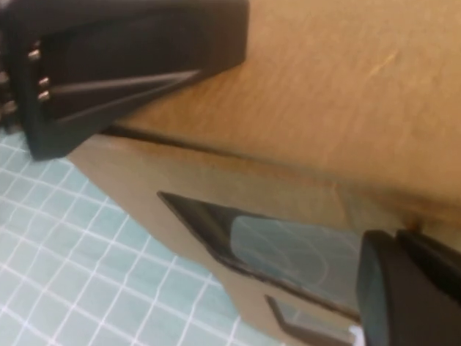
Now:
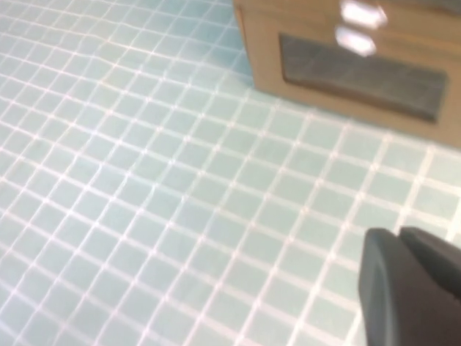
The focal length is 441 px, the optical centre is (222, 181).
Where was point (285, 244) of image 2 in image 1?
out of view
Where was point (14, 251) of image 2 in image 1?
out of view
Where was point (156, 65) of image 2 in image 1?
[118, 261]
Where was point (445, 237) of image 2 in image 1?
out of view
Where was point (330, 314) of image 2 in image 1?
out of view
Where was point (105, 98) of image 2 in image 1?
[51, 314]
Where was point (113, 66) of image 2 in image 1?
[63, 261]
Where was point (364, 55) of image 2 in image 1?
out of view
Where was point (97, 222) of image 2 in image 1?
out of view
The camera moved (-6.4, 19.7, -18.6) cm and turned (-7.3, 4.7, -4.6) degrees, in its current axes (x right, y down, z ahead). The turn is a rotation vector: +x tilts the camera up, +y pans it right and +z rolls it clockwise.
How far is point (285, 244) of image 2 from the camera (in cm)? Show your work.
Same point in image 1: out of view, so can't triangulate
Depth: about 48.9 cm
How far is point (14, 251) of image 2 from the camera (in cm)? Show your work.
Same point in image 1: out of view, so can't triangulate
Depth: about 58.6 cm
